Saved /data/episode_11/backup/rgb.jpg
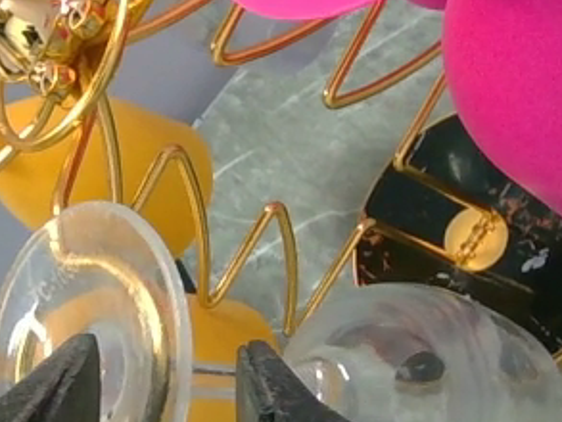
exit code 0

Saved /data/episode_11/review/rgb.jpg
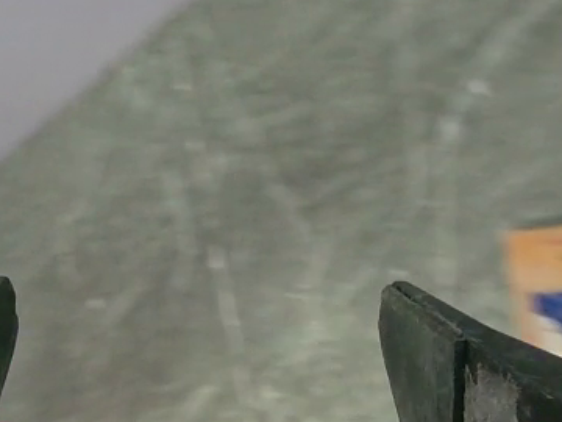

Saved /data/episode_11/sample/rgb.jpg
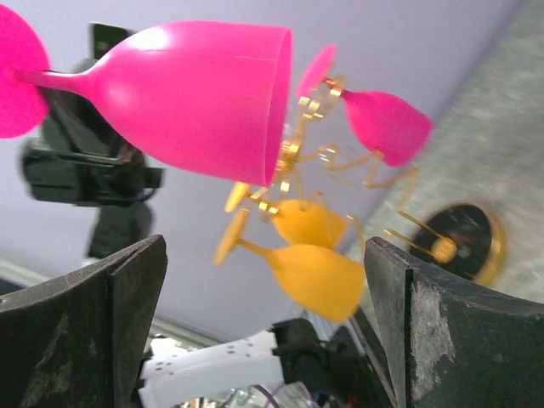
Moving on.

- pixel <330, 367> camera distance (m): 0.487
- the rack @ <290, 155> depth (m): 0.380
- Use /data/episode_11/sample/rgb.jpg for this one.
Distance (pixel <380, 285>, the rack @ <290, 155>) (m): 0.266
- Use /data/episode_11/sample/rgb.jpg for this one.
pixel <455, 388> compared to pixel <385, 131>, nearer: pixel <455, 388>
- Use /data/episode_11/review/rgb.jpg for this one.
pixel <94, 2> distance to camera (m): 0.618
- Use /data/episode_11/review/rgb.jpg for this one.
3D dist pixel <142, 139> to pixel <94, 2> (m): 0.149
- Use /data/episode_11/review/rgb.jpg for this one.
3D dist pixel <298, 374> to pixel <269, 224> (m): 0.128
